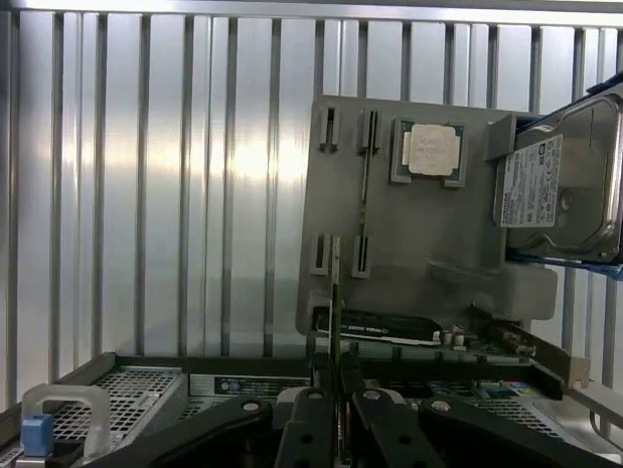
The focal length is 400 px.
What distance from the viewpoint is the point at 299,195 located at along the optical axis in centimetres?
36.0

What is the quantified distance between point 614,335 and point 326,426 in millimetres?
398

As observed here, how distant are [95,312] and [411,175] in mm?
312

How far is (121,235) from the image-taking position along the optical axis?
36.0 cm

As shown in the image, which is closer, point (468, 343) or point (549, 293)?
point (549, 293)

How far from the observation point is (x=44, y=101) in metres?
0.36

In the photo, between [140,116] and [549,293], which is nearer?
[549,293]

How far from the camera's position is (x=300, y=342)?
0.36 m

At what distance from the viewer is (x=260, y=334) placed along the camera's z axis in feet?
1.18

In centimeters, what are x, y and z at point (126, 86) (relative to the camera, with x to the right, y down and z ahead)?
(-16.9, -13.5, 36.1)

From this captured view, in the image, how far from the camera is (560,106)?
364mm

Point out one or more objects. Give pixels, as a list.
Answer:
- ram (336,297)

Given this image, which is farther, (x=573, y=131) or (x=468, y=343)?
(x=468, y=343)

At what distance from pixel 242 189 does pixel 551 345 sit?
0.885ft

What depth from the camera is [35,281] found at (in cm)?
35.8

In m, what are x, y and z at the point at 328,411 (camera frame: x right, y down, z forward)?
(0.004, 0.044, 0.097)

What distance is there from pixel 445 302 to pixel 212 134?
26.0cm

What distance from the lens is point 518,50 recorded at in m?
0.36
